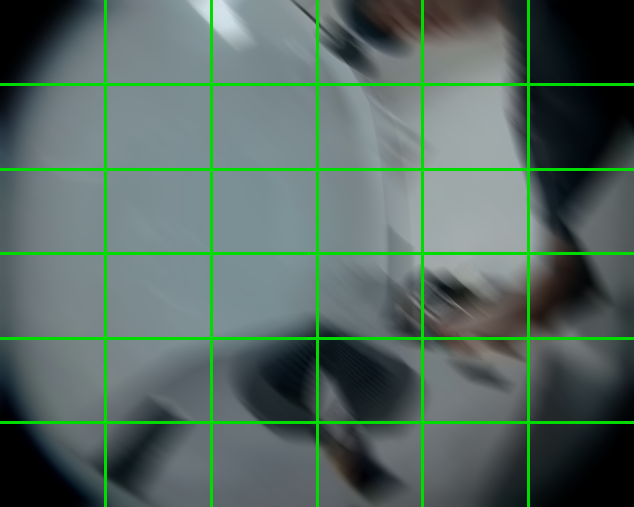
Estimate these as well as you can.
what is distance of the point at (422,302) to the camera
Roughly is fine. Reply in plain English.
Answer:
327 millimeters.
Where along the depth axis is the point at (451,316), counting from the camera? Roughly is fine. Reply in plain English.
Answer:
Maybe 241 millimeters.
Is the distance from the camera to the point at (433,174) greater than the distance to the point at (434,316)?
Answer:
Yes.
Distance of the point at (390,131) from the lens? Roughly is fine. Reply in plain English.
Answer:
1027 millimeters, roughly.
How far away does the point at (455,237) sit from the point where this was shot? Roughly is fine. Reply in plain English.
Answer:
Estimated at 1054 millimeters.
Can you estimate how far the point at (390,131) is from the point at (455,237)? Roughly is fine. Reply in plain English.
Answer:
I get 1095 millimeters.
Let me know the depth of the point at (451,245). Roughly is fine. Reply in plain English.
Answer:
1092 millimeters or so.
